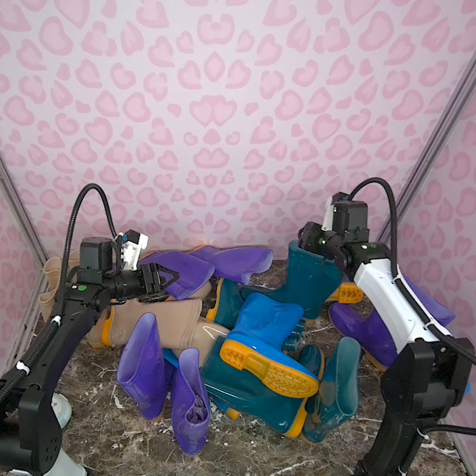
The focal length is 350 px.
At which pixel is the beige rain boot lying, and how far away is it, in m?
(181, 324), 0.944 m
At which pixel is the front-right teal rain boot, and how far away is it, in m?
(340, 379), 0.653 m
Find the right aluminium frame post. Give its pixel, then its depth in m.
(447, 138), 0.900 m
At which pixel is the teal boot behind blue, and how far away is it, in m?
(229, 297), 1.043 m
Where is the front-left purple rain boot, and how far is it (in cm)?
(145, 378), 68.1 cm
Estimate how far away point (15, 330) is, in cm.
110.7
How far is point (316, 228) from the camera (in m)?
0.80
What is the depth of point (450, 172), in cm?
91.0
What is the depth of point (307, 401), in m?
0.84
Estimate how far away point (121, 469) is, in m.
0.81
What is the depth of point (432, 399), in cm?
51.2
